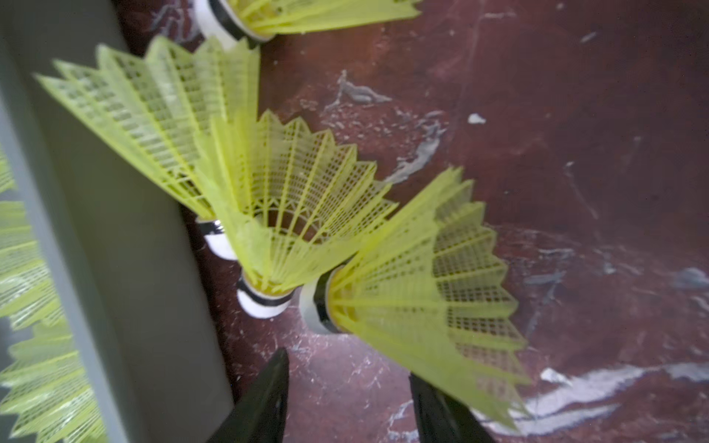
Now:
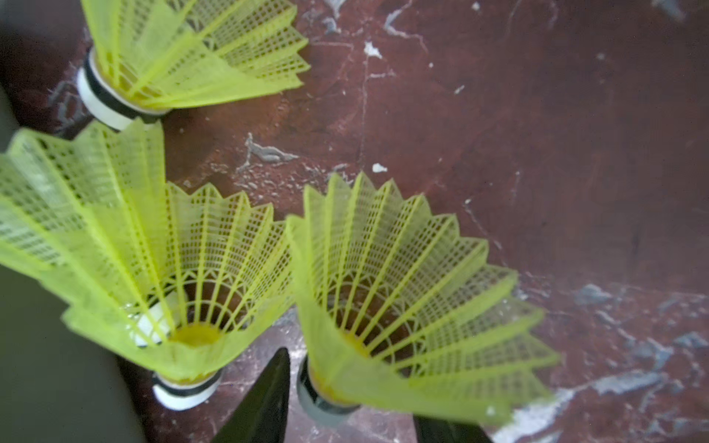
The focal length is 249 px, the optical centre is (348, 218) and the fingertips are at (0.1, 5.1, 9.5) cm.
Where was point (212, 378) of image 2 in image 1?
[284, 298]
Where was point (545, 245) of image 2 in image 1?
[649, 221]
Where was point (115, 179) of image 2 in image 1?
[222, 98]
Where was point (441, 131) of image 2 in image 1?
[555, 84]
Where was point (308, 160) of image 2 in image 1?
[401, 104]
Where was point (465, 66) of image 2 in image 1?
[603, 9]
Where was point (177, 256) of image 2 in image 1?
[266, 182]
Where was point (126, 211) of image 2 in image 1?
[227, 132]
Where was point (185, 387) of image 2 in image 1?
[264, 296]
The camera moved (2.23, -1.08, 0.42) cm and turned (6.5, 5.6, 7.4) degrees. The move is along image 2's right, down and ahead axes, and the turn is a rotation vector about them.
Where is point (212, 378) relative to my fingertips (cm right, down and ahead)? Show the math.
Same point in image 1: (284, 298)
Lens distortion: small
Without the rotation = (284, 298) rotated by (-6.5, -5.6, -7.4) degrees = (267, 343)
Disparity in x = 267 − 212 = 55 px
Pixels from centre = 267 − 348 = -81 px
Depth = (focal length × move right − pixels from centre × move ahead) / disparity = (249 × 2.23 − (-81) × 0.42) / 55 = (555.27 − (-34.02)) / 55 = 589.29 / 55 = 10.7 cm
Right of the camera ≈ -5.8 cm
Down from the camera ≈ 6.4 cm
From the fingertips = (right, down, depth) − fingertips = (-5.8, 6.4, 10.7) − (0.1, 5.1, 9.5) = (-5.9, 1.3, 1.2) cm
Between the fingers? no
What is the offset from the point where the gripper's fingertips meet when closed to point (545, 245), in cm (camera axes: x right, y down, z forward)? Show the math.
Same point in image 1: (649, 221)
Lens distortion: small
Without the rotation = (649, 221) rotated by (-6.5, -5.6, -7.4) degrees = (595, 214)
Disparity in x = 595 − 545 = 50 px
Pixels from centre = 595 − 348 = 247 px
Depth = (focal length × move right − pixels from centre × move ahead) / disparity = (249 × 2.23 − 247 × 0.42) / 50 = (555.27 − 103.74) / 50 = 451.53 / 50 = 9.0 cm
Right of the camera = (x − centre x) × depth / focal length = (545 − 348) × 9.0 / 249 = 7.1 cm
Down from the camera = (y − centre y) × depth / focal length = (245 − 218) × 9.0 / 249 = 1.0 cm
From the fingertips = (right, down, depth) − fingertips = (7.1, 1.0, 9.0) − (0.1, 5.1, 9.5) = (7.0, -4.1, -0.5) cm
Between the fingers? no
